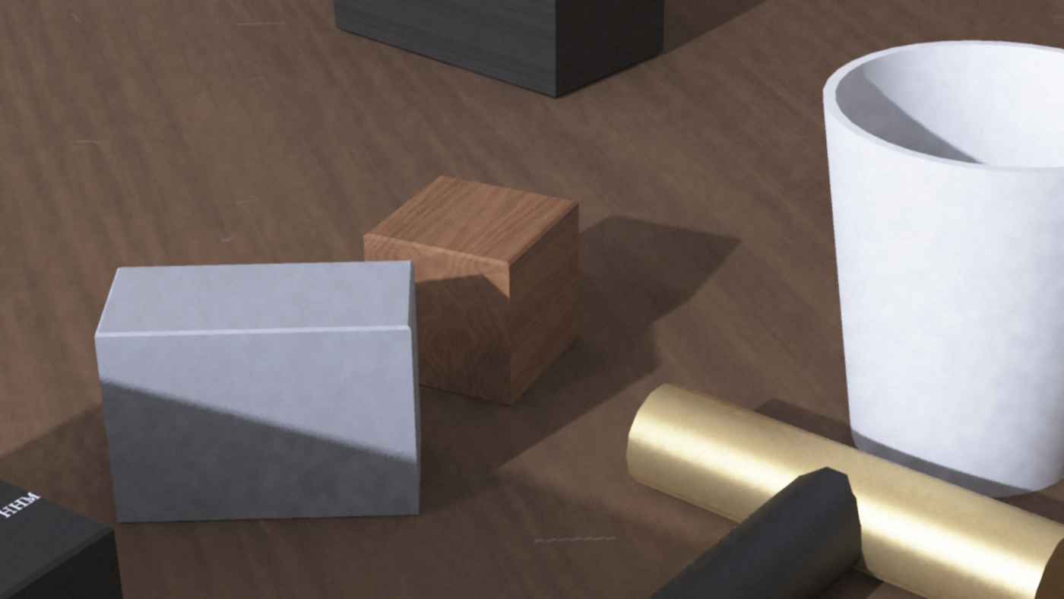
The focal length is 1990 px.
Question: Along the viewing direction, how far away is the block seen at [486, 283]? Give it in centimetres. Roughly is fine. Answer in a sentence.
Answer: The block seen at [486, 283] appears at a camera distance of 53 cm.

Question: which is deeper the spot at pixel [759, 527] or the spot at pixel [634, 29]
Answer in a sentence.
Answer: Of the spot at pixel [759, 527] and the spot at pixel [634, 29], the more remote from the camera is the spot at pixel [634, 29].

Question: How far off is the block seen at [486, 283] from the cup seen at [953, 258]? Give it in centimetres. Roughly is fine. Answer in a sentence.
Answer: The real-world distance between the cup seen at [953, 258] and the block seen at [486, 283] is approximately 13 cm.

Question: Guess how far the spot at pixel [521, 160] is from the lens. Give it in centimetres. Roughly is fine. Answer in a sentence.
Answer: The camera's distance to the spot at pixel [521, 160] comes out to 70 cm.

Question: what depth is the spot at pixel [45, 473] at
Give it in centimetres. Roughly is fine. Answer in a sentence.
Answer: The spot at pixel [45, 473] has a depth from the camera of 52 cm.

